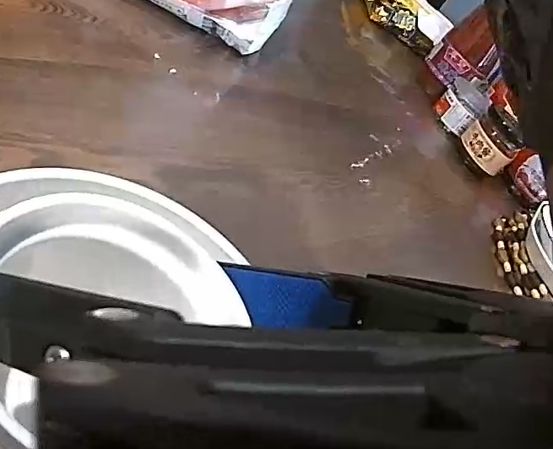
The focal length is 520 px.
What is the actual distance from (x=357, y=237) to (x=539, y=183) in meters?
0.353

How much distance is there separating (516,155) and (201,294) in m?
0.545

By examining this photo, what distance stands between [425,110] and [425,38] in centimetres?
16.2

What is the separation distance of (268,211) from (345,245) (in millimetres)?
58

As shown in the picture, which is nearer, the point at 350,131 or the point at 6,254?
the point at 6,254

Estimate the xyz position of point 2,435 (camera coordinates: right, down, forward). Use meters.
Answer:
(-0.054, 0.044, 0.088)

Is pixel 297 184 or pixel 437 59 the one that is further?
pixel 437 59

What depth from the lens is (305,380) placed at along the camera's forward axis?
5.5 cm

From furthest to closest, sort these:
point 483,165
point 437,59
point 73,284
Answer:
point 437,59 → point 483,165 → point 73,284

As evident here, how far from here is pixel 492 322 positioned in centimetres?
10.7

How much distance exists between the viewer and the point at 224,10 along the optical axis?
0.364 meters

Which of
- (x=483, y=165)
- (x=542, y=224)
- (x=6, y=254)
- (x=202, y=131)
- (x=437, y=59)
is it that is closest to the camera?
(x=6, y=254)

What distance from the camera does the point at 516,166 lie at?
0.579 metres

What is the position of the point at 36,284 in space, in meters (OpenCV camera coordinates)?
(-0.045, 0.011, 0.091)

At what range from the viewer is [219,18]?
1.200 ft

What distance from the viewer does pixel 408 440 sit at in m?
0.043

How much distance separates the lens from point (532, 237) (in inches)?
17.00

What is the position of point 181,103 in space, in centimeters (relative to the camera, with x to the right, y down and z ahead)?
(-5.8, -7.8, 32.1)

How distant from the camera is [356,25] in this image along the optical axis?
640mm

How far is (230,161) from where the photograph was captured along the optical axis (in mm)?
310

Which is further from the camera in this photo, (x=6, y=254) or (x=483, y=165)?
(x=483, y=165)

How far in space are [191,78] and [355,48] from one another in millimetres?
295

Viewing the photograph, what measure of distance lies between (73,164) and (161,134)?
0.065 m
